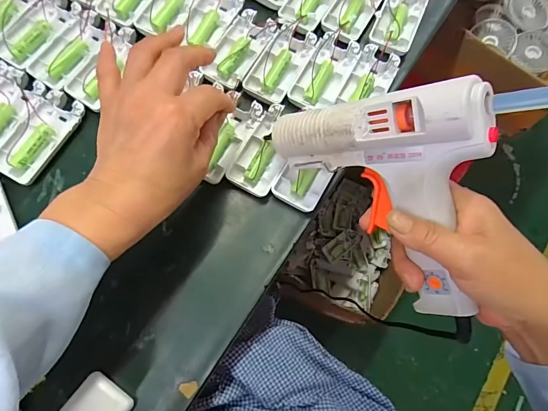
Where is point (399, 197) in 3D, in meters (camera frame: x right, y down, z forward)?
(0.091, -0.006, 0.273)

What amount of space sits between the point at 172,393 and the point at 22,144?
0.880ft

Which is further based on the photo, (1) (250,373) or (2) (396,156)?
(1) (250,373)

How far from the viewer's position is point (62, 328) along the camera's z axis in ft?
0.77

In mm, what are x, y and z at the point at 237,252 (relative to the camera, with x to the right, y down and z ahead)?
(-35, 44, 354)

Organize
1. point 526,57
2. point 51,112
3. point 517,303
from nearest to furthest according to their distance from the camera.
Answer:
1. point 517,303
2. point 51,112
3. point 526,57

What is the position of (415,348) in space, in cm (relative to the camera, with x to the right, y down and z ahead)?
(37.6, 38.0, 100.3)

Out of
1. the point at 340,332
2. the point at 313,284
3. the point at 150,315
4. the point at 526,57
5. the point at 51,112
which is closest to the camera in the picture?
the point at 150,315

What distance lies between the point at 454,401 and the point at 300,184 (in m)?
0.93

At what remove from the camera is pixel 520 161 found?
1164 mm

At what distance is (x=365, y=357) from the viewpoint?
101.8cm

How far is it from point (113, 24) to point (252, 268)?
0.29 meters

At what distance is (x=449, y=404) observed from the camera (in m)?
0.98

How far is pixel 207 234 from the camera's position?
1.177 feet

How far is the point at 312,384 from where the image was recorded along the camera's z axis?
0.43 metres

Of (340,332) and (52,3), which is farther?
(340,332)

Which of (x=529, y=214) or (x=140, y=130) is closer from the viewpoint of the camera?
(x=140, y=130)

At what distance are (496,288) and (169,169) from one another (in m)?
0.22

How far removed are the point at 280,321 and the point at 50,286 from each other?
0.30 meters

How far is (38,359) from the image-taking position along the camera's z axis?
236 millimetres

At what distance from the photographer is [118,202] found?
24.3 centimetres

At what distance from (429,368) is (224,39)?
97.4cm

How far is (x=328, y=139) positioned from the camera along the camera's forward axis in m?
0.29
